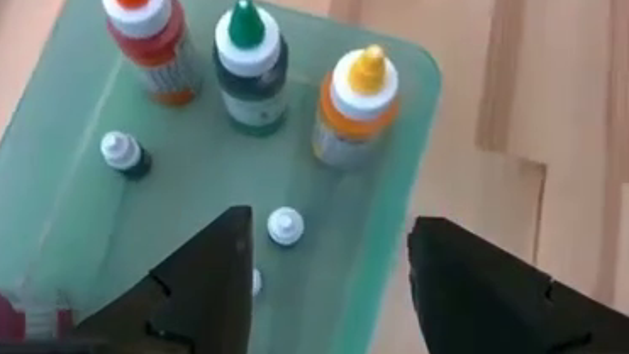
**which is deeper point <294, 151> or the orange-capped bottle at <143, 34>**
Point <294, 151>.

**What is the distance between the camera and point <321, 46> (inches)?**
~13.0 inches.

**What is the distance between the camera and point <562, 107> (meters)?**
~0.329 meters.

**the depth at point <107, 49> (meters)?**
~0.320 meters.

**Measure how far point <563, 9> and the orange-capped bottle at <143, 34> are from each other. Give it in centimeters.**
~26.0 centimeters.

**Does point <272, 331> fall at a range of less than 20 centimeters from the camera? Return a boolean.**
False

